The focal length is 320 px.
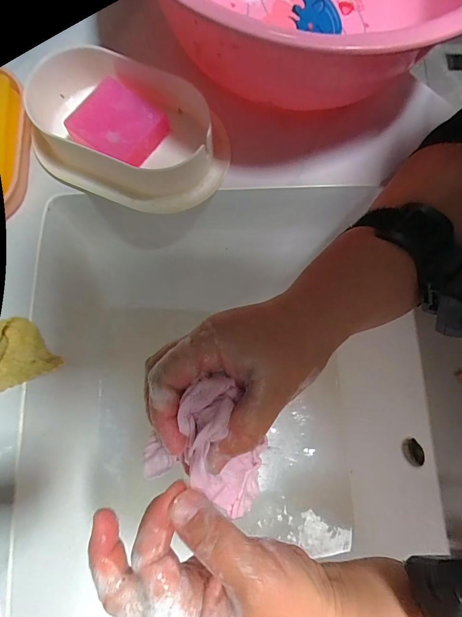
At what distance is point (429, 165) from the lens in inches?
8.79

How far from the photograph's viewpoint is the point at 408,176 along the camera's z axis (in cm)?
22.6

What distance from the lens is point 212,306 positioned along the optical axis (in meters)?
0.376

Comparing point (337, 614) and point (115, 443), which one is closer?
point (337, 614)

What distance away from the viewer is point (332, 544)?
32.1cm

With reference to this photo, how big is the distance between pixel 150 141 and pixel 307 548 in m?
0.417

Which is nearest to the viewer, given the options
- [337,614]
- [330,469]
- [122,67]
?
[337,614]

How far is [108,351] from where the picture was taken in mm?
356

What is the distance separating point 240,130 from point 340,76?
0.377 feet

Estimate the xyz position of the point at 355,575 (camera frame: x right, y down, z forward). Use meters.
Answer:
(0.076, 0.164, 0.196)

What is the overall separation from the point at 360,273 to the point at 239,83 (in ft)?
0.644

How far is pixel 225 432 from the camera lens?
16.7 cm

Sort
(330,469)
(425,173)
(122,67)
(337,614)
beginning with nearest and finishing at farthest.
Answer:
1. (337,614)
2. (425,173)
3. (122,67)
4. (330,469)

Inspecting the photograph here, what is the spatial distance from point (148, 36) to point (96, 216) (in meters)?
0.175

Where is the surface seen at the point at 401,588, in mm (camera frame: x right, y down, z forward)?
(100, 164, 187)

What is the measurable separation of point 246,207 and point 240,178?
0.029 metres

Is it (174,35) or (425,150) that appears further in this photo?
(174,35)

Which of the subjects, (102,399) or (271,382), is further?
(102,399)

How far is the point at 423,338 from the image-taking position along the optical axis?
0.263m

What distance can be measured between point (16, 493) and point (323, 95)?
402 millimetres

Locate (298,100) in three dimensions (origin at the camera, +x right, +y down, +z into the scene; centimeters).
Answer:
(5.8, -17.9, 27.5)

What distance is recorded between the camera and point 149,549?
0.164 meters

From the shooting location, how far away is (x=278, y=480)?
0.341 metres
